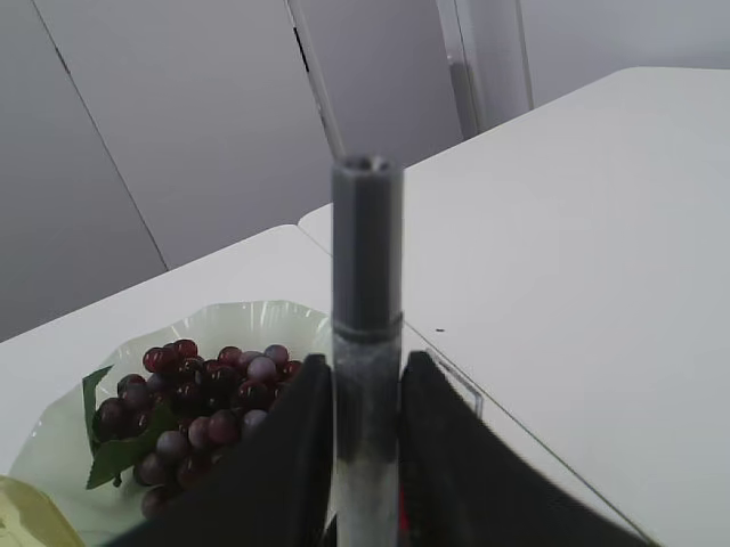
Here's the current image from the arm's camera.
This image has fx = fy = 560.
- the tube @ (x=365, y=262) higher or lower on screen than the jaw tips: higher
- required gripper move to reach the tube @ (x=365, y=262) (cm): 0.0 to the right; 3.2 up; 1.3 back
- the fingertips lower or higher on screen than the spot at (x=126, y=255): lower
